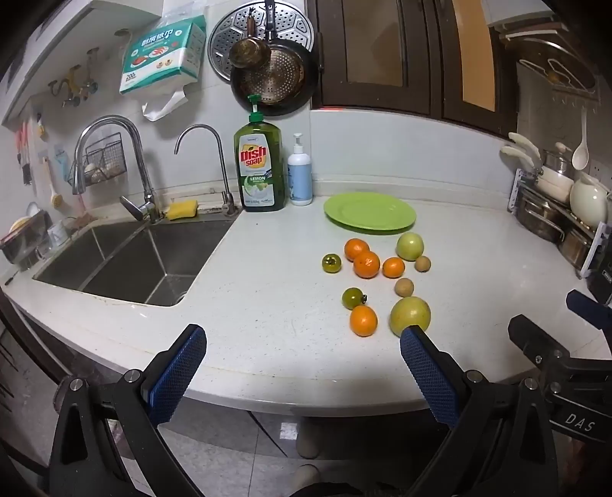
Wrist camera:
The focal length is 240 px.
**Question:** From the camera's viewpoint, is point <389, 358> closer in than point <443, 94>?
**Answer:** Yep

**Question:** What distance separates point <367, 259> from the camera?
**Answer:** 13.3in

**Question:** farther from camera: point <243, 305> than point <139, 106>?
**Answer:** Nope

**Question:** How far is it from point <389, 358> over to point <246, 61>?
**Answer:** 25.0in

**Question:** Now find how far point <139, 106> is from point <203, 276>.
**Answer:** 26.1in

